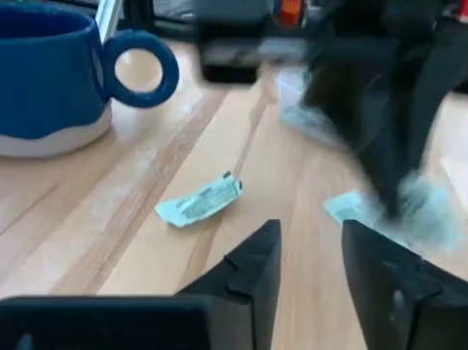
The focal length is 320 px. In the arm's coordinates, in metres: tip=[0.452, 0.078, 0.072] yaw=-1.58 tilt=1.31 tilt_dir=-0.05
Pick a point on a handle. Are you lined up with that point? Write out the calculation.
Handle: pixel (168, 75)
Spot straight below the gripper: (279, 345)
Offset right in the image: about -0.105 m
Offset up in the image: about 0.198 m
Image right, in the arm's axes = (cos(yaw), sin(yaw)) = (cos(-1.58), sin(-1.58)) = (-0.009, -1.000)
Image up, in the arm's axes = (-sin(yaw), cos(yaw)) = (1.000, -0.009)
Move = offset right * image right + offset up * image up = -0.105 * (-0.009, -1.000) + 0.198 * (1.000, -0.009) = (0.199, 0.103) m
Target = tip + move = (0.452, 0.078) + (0.199, 0.103) = (0.651, 0.181) m
Length of the move = sqrt(0.199^2 + 0.103^2) = 0.224 m
Lined up (within 0.02 m)? 0.224 >= 0.02, so no
